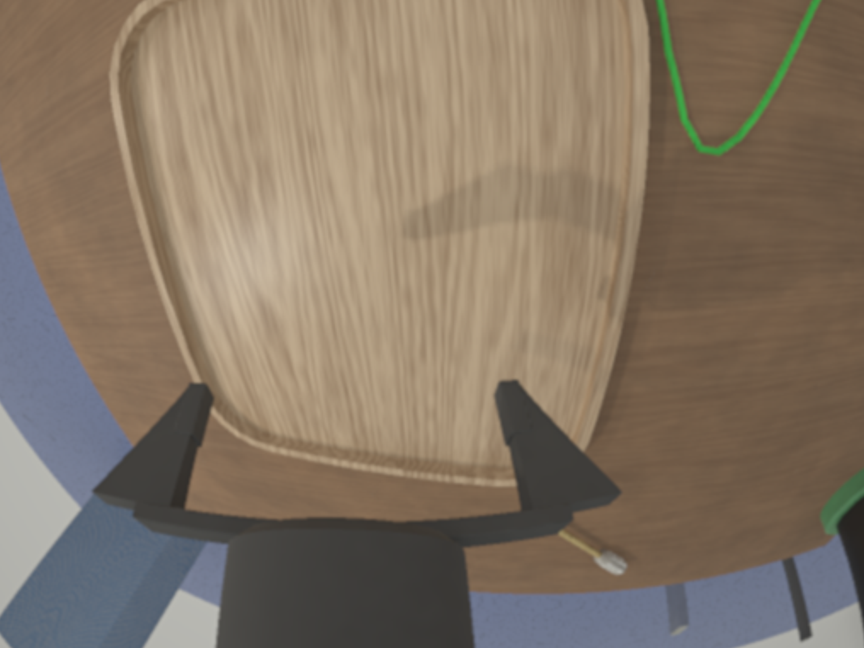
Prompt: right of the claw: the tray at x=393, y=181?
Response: Yep.

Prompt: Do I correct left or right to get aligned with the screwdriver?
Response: right

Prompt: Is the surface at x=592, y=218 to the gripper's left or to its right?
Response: right

